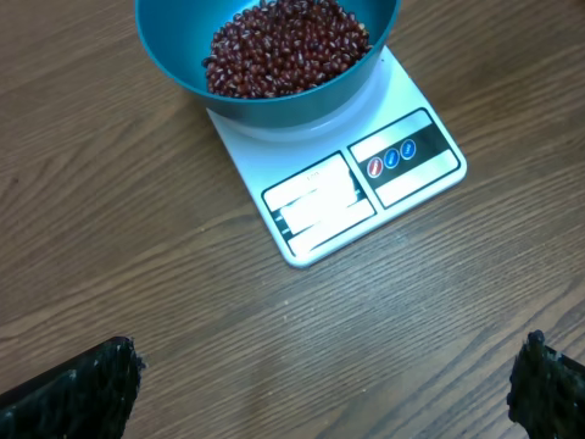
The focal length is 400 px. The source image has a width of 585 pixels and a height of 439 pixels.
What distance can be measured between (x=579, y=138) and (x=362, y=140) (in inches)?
6.79

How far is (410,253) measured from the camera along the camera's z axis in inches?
11.18

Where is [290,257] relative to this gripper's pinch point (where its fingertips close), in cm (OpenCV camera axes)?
(-0.9, -0.7, 18.8)

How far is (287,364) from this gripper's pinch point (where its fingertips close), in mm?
193

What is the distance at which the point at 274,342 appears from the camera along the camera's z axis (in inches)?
11.08

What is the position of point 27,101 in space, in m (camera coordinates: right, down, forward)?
(-0.241, -0.107, 0.385)

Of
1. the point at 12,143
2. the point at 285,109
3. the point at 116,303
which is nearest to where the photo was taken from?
the point at 285,109

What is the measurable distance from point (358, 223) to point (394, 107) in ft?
0.31

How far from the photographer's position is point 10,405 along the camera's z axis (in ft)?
0.21

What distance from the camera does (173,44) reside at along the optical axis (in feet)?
0.93

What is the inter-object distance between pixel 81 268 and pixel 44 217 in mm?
59

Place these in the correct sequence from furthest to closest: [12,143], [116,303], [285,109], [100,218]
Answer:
[12,143], [100,218], [116,303], [285,109]

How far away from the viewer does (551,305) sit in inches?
10.09

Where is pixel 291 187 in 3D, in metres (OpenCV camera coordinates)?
(0.000, -0.024, 0.293)

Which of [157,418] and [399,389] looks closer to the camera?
[399,389]

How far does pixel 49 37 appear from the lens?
0.41 m

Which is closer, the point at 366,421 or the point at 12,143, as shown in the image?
the point at 366,421

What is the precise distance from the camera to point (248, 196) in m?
0.32

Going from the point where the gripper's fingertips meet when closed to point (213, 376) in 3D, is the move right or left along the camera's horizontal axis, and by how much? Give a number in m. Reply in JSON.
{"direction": "left", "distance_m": 0.063}

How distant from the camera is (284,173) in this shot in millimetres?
295

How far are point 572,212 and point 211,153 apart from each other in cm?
28.5

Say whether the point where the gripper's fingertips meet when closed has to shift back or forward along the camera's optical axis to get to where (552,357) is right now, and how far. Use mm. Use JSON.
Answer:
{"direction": "back", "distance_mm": 18}

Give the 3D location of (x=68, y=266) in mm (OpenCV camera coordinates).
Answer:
(-173, 37, 326)

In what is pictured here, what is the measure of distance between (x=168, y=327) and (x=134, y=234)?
0.261 ft

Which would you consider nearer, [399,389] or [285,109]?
[285,109]

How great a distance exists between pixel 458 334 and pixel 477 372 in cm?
2.6

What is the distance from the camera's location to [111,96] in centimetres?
37.2
